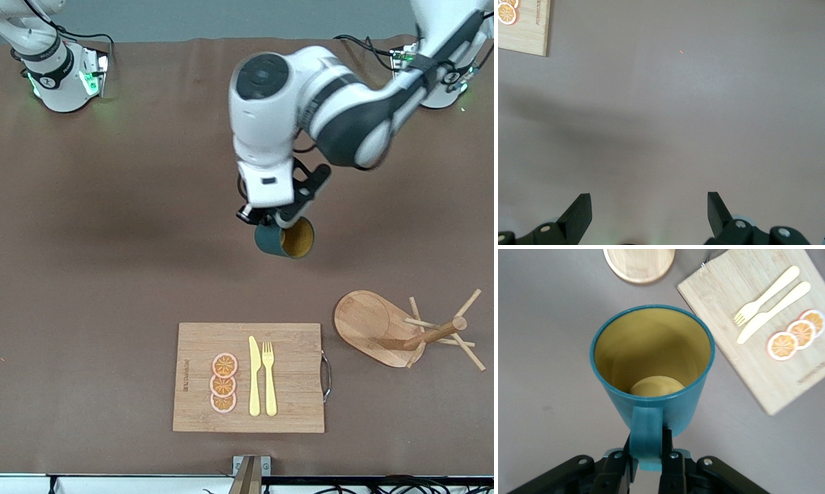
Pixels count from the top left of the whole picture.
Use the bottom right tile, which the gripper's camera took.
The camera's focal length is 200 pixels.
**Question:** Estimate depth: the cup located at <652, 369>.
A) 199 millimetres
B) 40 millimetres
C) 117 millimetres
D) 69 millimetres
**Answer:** A

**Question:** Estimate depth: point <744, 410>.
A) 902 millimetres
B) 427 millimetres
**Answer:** B

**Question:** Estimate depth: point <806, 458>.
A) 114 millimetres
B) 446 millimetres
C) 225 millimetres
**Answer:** B

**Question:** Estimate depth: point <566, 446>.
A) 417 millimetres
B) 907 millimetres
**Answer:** A

